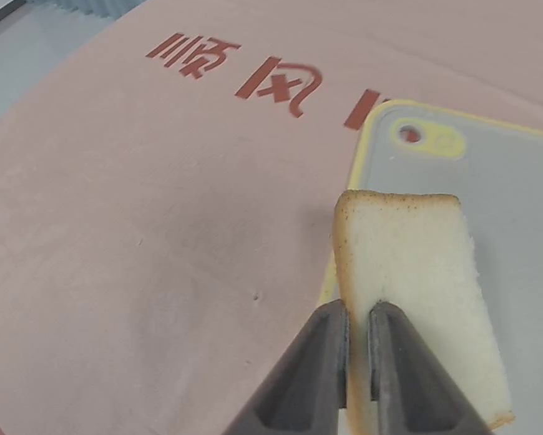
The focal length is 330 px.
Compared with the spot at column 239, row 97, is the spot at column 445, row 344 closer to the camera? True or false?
True.
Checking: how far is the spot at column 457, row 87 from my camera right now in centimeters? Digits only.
18.4
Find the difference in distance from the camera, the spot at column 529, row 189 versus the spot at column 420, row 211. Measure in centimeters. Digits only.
4.6
